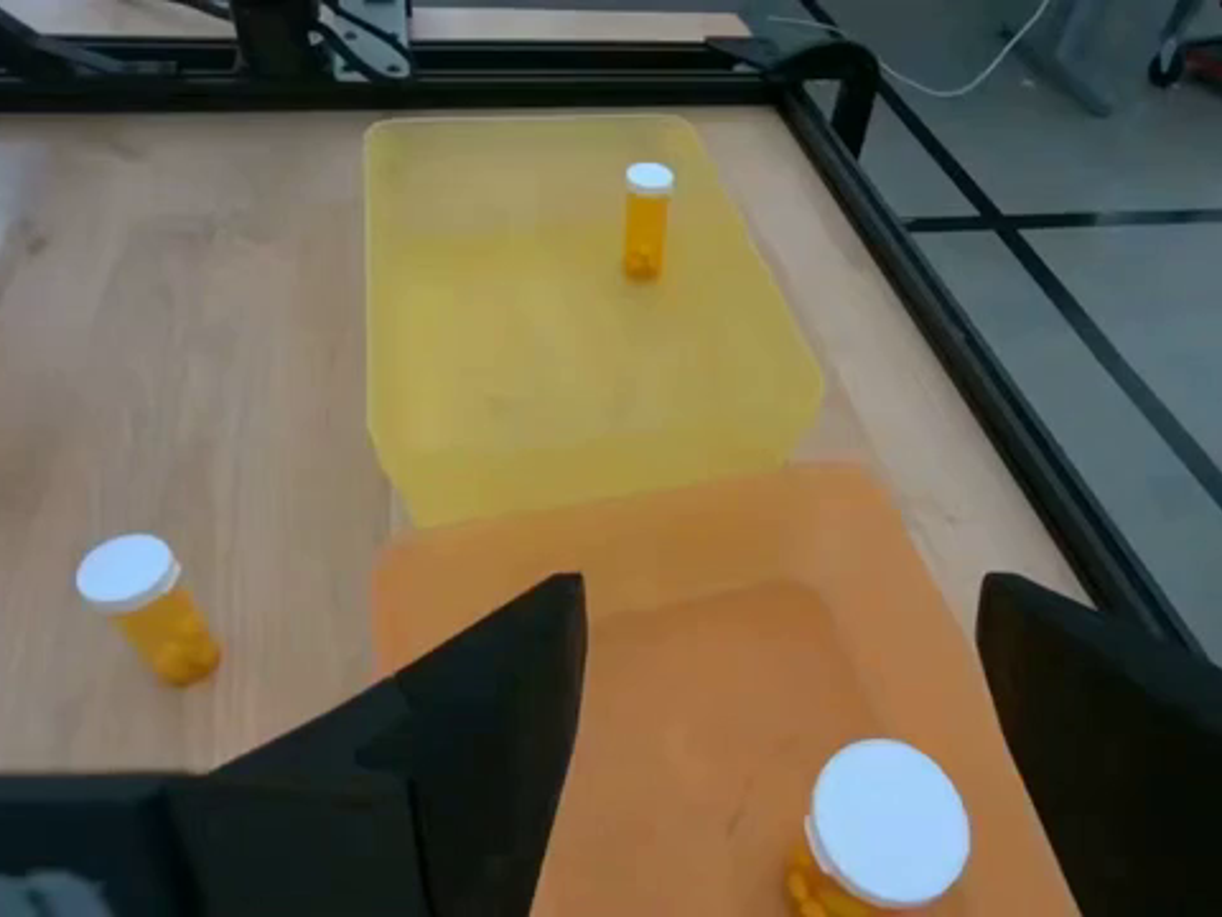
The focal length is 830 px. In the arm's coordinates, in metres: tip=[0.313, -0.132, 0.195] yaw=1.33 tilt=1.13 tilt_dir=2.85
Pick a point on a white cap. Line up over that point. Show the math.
White cap: at (128, 569)
Where the gripper would land: below the image
Gap right in the image ≈ -0.179 m
Gap up in the image ≈ 0.093 m
Image right, in the arm's axes = (cos(yaw), sin(yaw)) = (cos(1.33), sin(1.33)) = (0.238, 0.971)
Image up, in the arm's axes = (-sin(yaw), cos(yaw)) = (-0.971, 0.238)
Move = gap right * image right + gap up * image up = -0.179 * (0.238, 0.971) + 0.093 * (-0.971, 0.238) = (-0.133, -0.152) m
Target = tip + move = (0.313, -0.132) + (-0.133, -0.152) = (0.180, -0.284) m
Length of the move = sqrt((-0.133)^2 + (-0.152)^2) = 0.202 m
Already lined up (within 0.02 m)? 0.202 >= 0.02, so no
